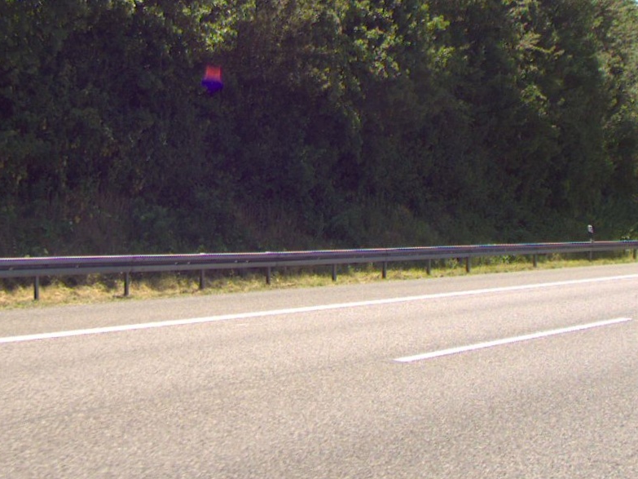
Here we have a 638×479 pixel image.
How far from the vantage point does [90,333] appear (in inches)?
388

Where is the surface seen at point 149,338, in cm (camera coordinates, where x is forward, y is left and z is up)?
(962, 205, -115)

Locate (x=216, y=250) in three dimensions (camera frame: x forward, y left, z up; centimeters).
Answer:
(1669, 214, -23)

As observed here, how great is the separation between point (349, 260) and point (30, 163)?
9.23 m

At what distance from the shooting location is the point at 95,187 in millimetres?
19023

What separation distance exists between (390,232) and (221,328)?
16.1m

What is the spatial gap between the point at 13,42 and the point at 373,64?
12.1 m

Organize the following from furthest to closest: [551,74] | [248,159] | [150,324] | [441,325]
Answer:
[551,74] → [248,159] → [441,325] → [150,324]

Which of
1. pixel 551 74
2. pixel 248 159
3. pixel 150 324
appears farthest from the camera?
pixel 551 74

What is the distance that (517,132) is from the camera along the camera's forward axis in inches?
1394

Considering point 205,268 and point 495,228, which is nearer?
point 205,268

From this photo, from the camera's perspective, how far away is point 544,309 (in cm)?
1346

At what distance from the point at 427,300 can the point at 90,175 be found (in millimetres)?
8939

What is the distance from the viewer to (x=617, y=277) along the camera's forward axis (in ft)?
69.4

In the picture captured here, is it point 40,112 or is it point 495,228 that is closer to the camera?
point 40,112

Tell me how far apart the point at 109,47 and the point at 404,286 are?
911 cm

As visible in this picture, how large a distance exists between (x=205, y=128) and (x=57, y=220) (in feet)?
19.1

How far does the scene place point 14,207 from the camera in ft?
54.7

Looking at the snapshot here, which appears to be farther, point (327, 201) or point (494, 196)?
point (494, 196)

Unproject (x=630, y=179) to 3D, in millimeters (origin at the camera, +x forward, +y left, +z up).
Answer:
(45725, -16102, 3114)

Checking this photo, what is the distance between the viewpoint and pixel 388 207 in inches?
1144

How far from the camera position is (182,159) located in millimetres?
20806

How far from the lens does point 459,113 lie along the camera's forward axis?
31593 mm
